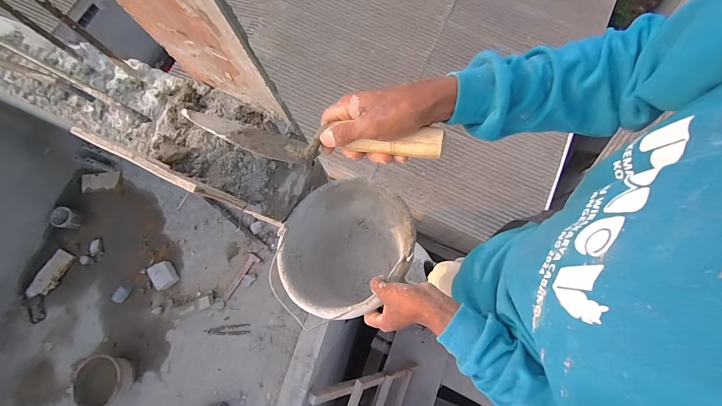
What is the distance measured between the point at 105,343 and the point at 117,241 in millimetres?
512

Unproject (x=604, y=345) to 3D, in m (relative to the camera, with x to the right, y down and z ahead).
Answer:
(0.161, 0.094, 0.205)

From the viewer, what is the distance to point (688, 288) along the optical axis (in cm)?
16.3

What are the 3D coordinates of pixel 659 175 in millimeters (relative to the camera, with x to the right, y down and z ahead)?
(209, -19, 218)

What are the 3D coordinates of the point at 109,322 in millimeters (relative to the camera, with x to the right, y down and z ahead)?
(-1284, 611, 1582)

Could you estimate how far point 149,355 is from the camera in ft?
5.06

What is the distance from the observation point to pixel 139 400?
4.911 ft

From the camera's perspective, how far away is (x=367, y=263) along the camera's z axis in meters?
0.66

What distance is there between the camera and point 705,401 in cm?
14.9

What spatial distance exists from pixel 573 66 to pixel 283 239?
1.527 feet

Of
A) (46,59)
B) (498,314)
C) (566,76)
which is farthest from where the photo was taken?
(46,59)

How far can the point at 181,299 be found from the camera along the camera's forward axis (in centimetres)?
159.4

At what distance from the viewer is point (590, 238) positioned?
249 millimetres

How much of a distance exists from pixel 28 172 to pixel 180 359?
1.22 metres

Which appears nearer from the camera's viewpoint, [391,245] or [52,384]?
[391,245]

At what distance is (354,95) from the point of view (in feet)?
1.02

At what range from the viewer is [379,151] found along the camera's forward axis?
13.26 inches

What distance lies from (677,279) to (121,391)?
2.06m

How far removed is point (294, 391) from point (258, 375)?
20.6 centimetres

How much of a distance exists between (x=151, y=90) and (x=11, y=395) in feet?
6.68

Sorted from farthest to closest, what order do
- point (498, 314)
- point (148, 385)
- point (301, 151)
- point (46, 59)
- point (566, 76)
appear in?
point (148, 385)
point (46, 59)
point (498, 314)
point (301, 151)
point (566, 76)

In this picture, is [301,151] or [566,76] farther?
[301,151]

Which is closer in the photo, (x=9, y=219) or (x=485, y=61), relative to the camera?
(x=485, y=61)
